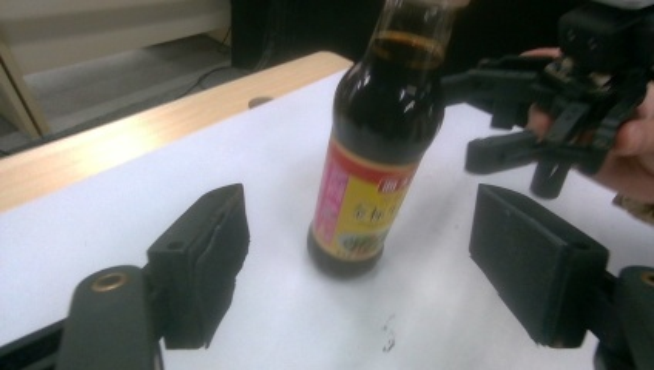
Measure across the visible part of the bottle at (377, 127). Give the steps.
Physical size ≈ 5.8 cm
Edge pixels: (333, 119), (433, 138)
Apparent size = √((433 - 333)² + (138 - 119)²) = 102 px
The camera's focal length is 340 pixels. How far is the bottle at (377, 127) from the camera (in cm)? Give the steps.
Distance from the camera = focal length · physical size / apparent size = 340 · 5.8 / 102 = 19.3 cm
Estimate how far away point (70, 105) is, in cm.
143.5
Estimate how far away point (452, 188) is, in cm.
39.8
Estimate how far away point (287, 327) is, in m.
0.250
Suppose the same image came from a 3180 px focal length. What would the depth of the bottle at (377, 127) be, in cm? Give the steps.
Distance from the camera = focal length · physical size / apparent size = 3180 · 5.8 / 102 = 180.8 cm
